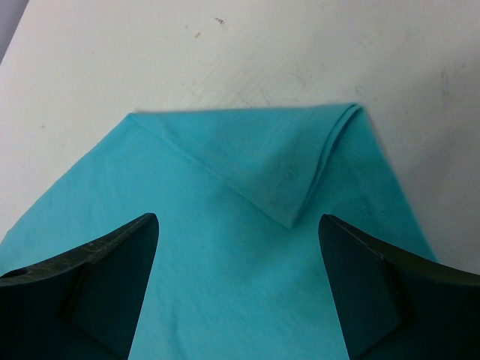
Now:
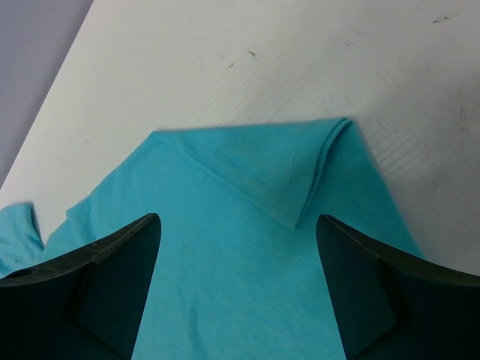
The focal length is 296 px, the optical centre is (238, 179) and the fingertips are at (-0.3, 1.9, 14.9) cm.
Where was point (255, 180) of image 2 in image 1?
[248, 171]
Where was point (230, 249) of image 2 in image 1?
[217, 248]
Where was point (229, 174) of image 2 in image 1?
[218, 164]
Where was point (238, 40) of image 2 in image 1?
[204, 7]
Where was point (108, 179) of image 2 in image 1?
[77, 167]
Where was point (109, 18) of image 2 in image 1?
out of view
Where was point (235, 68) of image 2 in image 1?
[203, 39]
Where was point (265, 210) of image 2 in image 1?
[258, 205]
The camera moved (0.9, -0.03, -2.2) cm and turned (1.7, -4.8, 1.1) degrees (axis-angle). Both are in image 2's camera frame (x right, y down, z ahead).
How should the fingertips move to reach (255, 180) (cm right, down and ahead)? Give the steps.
Match in image 1: (248, 171)
Lens distortion: small
Without the rotation = (248, 171) rotated by (-1.7, 4.8, -1.1) degrees = (273, 179)
Parallax in x = 273 − 255 = 18 px
Pixels from centre = 273 − 238 = 35 px
Depth = (focal length × move right − pixels from centre × move ahead) ÷ parallax = (296 × 0.9 − 35 × (-2.2)) ÷ 18 = (266.4 − (-77)) ÷ 18 = 343.4 ÷ 18 = 19.1 cm
Right of the camera = (x − centre x) × depth ÷ focal length = (255 − 238) × 19.1 ÷ 296 = 1.1 cm
Down from the camera = (y − centre y) × depth ÷ focal length = (180 − 179) × 19.1 ÷ 296 = 0.1 cm
Offset = (right, down, depth) − fingertips = (1.1, 0.1, 19.1) − (-0.3, 1.9, 14.9) = (1.4, -1.8, 4.2) cm
Between the fingers? no
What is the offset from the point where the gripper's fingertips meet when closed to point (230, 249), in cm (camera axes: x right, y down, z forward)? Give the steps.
Match in image 1: (217, 248)
Lens distortion: small
Without the rotation = (217, 248) rotated by (-1.7, 4.8, -1.1) degrees = (243, 257)
Parallax in x = 243 − 230 = 13 px
Pixels from centre = 243 − 238 = 5 px
Depth = (focal length × move right − pixels from centre × move ahead) ÷ parallax = (296 × 0.9 − 5 × (-2.2)) ÷ 13 = (266.4 − (-11)) ÷ 13 = 277.4 ÷ 13 = 21.3 cm
Right of the camera = (x − centre x) × depth ÷ focal length = (230 − 238) × 21.3 ÷ 296 = -0.6 cm
Down from the camera = (y − centre y) × depth ÷ focal length = (249 − 179) × 21.3 ÷ 296 = 5.0 cm
Offset = (right, down, depth) − fingertips = (-0.6, 5.0, 21.3) − (-0.3, 1.9, 14.9) = (-0.3, 3.1, 6.4) cm
Between the fingers? no
